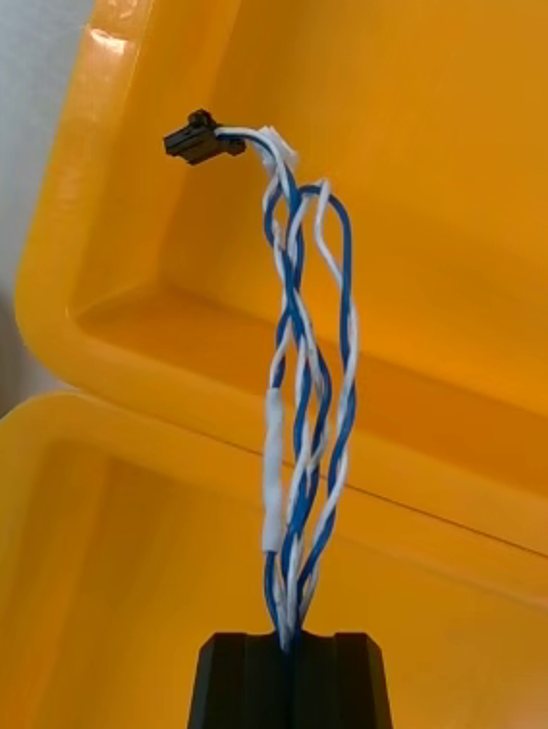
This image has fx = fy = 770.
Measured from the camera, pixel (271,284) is 26 centimeters away.
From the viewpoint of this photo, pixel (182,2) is 20 centimeters away.
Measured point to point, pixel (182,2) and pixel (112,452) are 13 centimeters apart.
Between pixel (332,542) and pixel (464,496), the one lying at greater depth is pixel (332,542).
